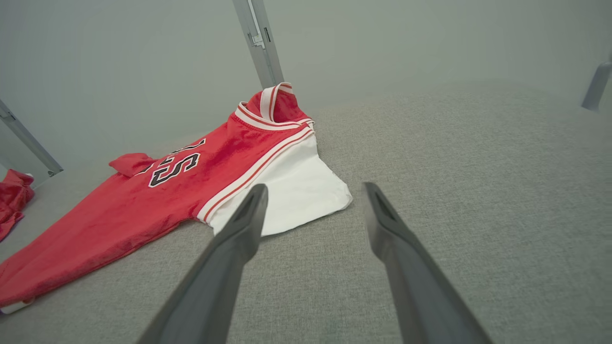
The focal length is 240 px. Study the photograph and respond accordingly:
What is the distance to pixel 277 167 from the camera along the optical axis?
0.904 ft

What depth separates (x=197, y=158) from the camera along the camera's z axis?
301 mm

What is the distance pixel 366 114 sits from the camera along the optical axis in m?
0.37

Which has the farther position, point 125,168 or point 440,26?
point 440,26

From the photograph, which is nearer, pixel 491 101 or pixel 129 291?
pixel 129 291

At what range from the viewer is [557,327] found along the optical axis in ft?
0.42

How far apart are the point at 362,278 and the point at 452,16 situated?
0.73 metres

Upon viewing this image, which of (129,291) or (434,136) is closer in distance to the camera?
(129,291)

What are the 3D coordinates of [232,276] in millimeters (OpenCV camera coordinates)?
(-21, 31, 69)

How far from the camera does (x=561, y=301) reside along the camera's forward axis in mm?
136

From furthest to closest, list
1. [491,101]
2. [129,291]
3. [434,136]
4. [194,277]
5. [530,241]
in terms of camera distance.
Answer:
[491,101] → [434,136] → [129,291] → [530,241] → [194,277]

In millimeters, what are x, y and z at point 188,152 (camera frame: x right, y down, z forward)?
(-156, -25, 314)

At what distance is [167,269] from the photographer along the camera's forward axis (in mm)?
215

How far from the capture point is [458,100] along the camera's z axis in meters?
0.35

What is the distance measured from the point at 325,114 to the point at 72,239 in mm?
380

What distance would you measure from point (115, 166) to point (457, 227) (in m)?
0.46

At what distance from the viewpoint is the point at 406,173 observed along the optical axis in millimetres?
243

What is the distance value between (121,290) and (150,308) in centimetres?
4.5

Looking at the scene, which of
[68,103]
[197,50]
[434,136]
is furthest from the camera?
[68,103]

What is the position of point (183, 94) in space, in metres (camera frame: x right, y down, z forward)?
(-0.396, -0.248, 0.760)

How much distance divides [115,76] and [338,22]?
0.71 meters

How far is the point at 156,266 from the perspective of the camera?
0.725 feet

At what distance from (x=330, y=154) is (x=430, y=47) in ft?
1.87
